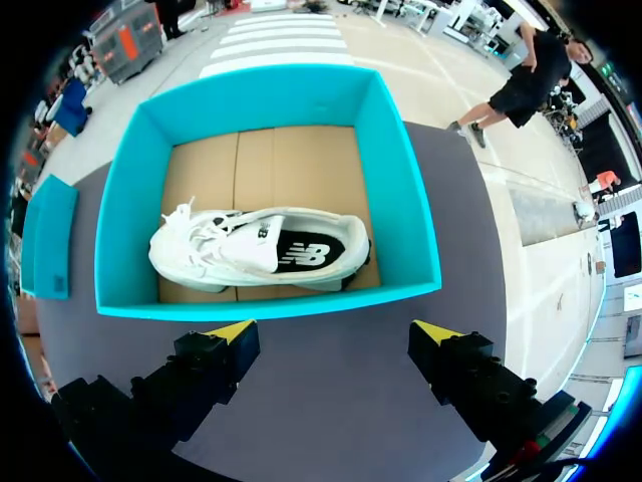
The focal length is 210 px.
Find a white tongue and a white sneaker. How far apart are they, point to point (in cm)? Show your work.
White tongue: pixel (251, 246), depth ≈ 18.6 cm
White sneaker: pixel (213, 251), depth ≈ 18.9 cm
Difference in the image plane ≈ 4.6 cm
Depth difference = 18.9 − 18.6 = 0.3 cm
Distance = √(difference in the image plane² + depth difference²) = √(4.6² + 0.3²) = 4.6 cm
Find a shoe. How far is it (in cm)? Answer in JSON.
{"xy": [477, 133], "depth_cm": 147.4}
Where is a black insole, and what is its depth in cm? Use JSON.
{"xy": [302, 251], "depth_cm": 25.3}
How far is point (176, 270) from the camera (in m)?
0.198
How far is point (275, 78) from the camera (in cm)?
21.3
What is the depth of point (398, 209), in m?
0.236
